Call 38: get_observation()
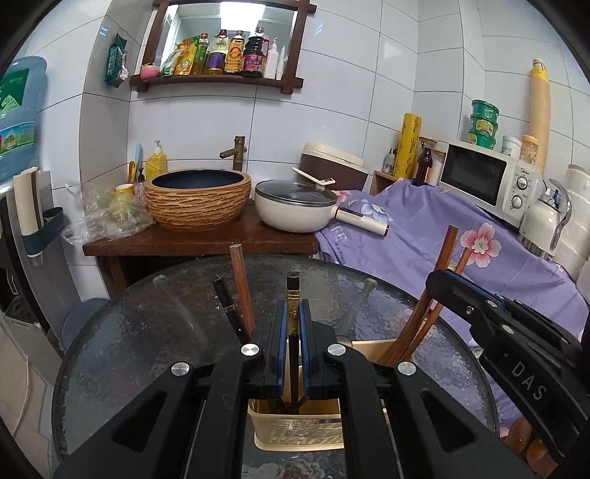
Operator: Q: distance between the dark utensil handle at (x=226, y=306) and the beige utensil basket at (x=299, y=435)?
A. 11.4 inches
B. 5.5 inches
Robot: B
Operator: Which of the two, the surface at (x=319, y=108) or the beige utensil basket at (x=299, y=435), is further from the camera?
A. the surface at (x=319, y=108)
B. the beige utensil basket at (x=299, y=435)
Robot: A
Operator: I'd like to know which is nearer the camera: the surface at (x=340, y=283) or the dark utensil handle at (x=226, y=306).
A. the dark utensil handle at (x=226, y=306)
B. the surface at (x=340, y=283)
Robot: A
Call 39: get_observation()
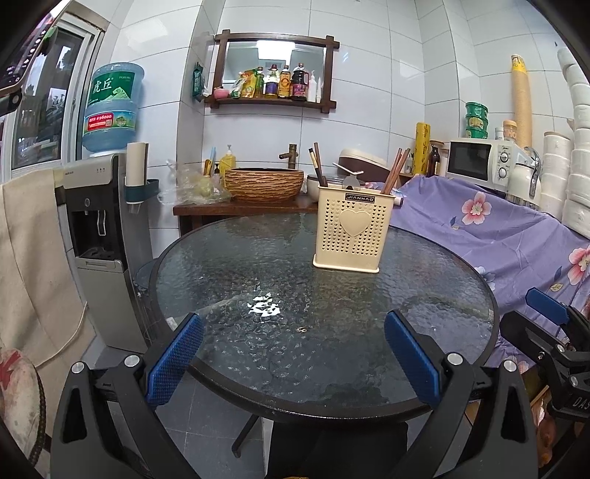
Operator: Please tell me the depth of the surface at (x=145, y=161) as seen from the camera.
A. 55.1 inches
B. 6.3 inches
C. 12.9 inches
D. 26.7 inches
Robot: D
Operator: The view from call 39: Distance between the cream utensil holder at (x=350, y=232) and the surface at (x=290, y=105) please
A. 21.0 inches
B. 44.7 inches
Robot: B
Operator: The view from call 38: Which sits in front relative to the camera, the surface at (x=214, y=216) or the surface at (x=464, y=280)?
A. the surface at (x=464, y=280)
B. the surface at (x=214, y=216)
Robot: A
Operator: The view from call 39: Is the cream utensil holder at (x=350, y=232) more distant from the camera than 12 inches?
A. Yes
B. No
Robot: A
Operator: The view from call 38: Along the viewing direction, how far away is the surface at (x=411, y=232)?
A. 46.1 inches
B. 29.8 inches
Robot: B
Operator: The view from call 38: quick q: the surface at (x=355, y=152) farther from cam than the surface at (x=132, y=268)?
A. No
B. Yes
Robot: B
